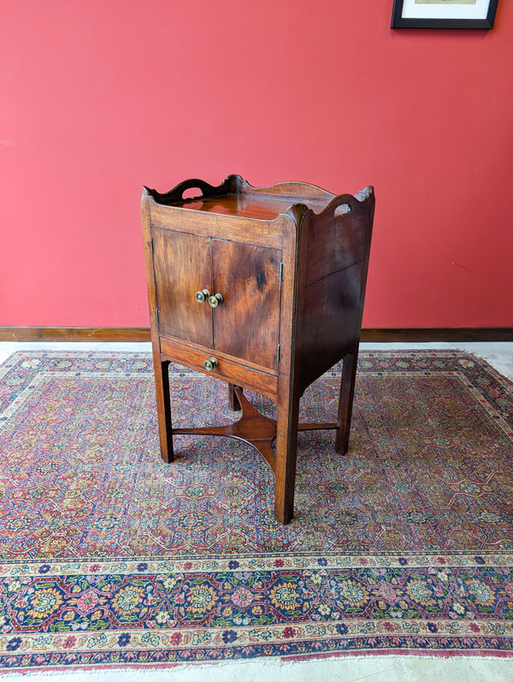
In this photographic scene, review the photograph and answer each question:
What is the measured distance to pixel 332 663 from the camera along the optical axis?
1199mm

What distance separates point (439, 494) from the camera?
177 cm

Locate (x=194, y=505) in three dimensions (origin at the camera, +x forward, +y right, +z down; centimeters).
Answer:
(171, -23, 61)

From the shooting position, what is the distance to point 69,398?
237 centimetres

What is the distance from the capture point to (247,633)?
127 cm

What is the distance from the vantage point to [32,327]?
117 inches

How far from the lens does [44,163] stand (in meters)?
2.63

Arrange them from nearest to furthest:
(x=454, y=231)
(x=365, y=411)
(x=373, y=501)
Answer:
(x=373, y=501) < (x=365, y=411) < (x=454, y=231)

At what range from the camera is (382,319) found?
298 centimetres

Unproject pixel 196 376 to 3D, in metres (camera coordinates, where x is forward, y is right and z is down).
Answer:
(2.62, -0.34, 0.20)

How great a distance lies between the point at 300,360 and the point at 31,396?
1627 millimetres

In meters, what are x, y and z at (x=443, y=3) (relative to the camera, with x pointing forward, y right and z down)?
(2.36, 0.96, -1.72)

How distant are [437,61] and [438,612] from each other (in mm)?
2560

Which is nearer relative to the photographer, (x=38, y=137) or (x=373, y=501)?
(x=373, y=501)

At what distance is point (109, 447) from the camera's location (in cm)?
203

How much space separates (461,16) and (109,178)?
2056mm

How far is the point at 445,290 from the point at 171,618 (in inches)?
95.2

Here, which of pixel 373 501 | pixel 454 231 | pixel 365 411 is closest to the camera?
pixel 373 501

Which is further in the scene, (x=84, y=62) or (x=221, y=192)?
(x=84, y=62)

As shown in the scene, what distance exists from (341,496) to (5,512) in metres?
1.23

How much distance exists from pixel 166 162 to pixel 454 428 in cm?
208

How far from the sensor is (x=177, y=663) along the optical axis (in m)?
1.20

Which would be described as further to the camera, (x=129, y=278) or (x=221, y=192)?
(x=129, y=278)
